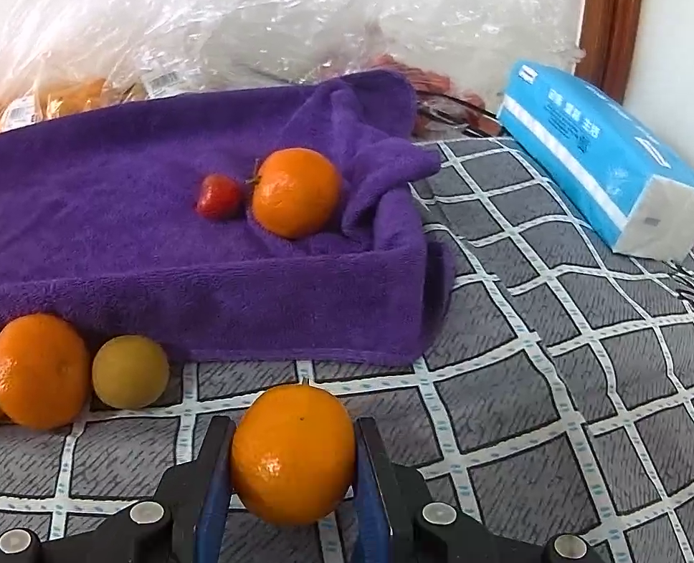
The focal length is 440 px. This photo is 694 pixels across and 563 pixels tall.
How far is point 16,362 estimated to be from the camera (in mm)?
110

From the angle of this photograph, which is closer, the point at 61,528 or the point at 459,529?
the point at 459,529

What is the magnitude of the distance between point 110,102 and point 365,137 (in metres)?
0.229

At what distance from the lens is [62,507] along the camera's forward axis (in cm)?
10.3

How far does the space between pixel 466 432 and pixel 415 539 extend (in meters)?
0.067

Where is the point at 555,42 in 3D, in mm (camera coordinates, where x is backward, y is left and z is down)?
(-348, -206, -232)

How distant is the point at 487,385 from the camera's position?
0.477 ft

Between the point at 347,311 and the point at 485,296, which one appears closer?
the point at 347,311

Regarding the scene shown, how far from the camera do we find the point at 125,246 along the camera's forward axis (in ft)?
0.645

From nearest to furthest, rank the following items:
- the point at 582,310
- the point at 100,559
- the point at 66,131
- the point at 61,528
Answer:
the point at 100,559, the point at 61,528, the point at 582,310, the point at 66,131

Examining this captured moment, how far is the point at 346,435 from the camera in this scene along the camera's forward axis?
0.104 metres

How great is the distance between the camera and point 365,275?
146 millimetres

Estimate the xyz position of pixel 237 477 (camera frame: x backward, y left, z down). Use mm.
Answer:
(-93, 25, 46)

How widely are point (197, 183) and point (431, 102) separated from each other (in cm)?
20.0

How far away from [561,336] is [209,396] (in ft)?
0.450

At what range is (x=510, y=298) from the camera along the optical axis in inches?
6.92

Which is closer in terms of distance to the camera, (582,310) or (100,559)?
(100,559)

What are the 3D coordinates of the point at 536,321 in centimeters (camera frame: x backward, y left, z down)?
(-16.9, -7.8, 1.5)

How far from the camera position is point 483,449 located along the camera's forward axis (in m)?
0.128

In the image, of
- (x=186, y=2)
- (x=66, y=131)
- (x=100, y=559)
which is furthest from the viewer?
(x=186, y=2)

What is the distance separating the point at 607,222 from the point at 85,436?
26.6cm

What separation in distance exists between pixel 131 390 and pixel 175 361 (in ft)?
0.081

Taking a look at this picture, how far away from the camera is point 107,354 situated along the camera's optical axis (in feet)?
0.423
